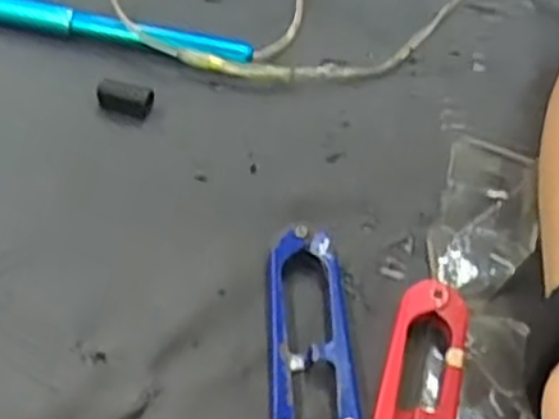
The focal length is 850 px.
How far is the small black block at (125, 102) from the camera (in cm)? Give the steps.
Edges: (96, 91), (153, 105)
Actual size ~ 2.2 cm
Apparent size = sqrt((153 - 96)**2 + (105 - 91)**2) = 59 px
Depth = focal length * actual size / apparent size = 850 * 2.2 / 59 = 31.7 cm
